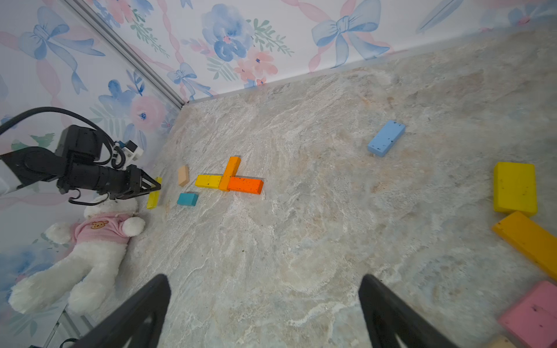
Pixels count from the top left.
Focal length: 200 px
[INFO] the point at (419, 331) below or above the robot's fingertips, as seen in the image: below
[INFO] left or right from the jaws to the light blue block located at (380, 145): right
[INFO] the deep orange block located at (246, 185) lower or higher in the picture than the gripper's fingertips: higher
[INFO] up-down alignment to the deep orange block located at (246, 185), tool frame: 13.4 centimeters down
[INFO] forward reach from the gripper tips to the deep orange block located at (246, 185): 32.6 centimeters
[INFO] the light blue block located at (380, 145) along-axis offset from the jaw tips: 27.0 centimeters
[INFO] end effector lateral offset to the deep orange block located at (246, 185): 4.8 centimeters left
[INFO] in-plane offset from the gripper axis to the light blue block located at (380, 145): 20.0 centimeters right; 2.5 centimeters down
